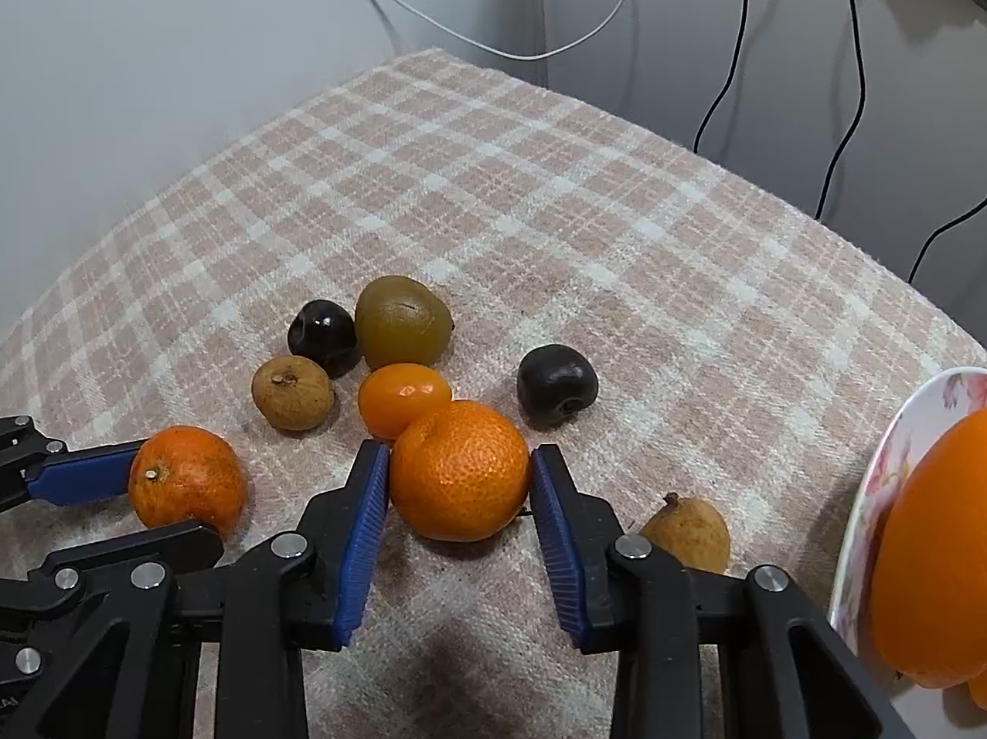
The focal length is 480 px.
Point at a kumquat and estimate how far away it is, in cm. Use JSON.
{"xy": [403, 398], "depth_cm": 14.0}
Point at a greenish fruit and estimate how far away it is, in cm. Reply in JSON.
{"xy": [403, 321], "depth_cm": 15.1}
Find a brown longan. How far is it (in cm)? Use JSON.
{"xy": [291, 393], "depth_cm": 14.5}
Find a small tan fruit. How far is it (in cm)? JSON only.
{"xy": [688, 532], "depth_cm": 10.0}
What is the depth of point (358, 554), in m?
0.08
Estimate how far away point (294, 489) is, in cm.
14.2
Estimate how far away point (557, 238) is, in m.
0.19
